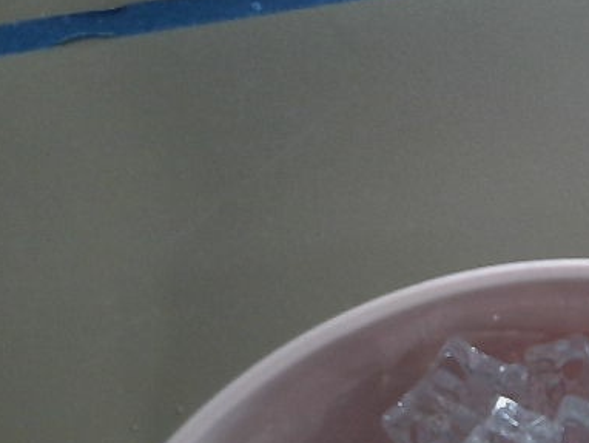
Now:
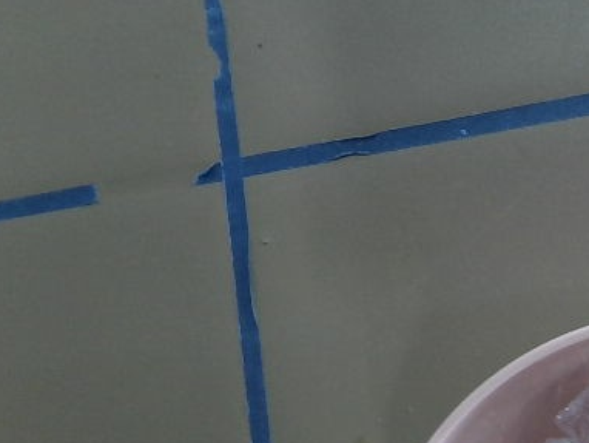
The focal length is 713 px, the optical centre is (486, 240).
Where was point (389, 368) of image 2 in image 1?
[148, 350]
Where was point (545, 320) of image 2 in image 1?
[375, 277]
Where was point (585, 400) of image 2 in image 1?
[420, 395]
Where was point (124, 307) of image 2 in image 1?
out of view
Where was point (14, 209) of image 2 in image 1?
out of view
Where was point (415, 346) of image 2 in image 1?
[187, 318]
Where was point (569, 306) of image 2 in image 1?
[410, 257]
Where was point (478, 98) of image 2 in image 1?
out of view
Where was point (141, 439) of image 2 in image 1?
out of view
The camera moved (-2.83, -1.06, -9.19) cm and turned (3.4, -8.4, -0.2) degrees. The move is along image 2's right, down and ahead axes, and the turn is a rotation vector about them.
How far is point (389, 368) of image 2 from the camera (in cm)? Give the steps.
Same point in image 1: (148, 350)
Lens distortion: small
Without the rotation = (148, 350) rotated by (-3.4, 8.4, 0.2) degrees = (265, 385)
Disparity in x = 265 - 389 = -124 px
Pixels from centre = 265 - 486 = -221 px
Depth = (focal length * move right - pixels from centre * move ahead) / disparity = (713 * (-2.83) - (-221) * (-9.19)) / (-124) = (-2017.79 - 2030.99) / (-124) = -4048.78 / (-124) = 32.7 cm
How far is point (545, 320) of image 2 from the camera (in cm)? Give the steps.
Same point in image 1: (375, 277)
Lens distortion: small
Without the rotation = (375, 277) rotated by (-3.4, 8.4, 0.2) degrees = (480, 319)
Disparity in x = 480 - 545 = -65 px
Pixels from centre = 480 - 486 = -6 px
Depth = (focal length * move right - pixels from centre * move ahead) / disparity = (713 * (-2.83) - (-6) * (-9.19)) / (-65) = (-2017.79 - 55.14) / (-65) = -2072.93 / (-65) = 31.9 cm
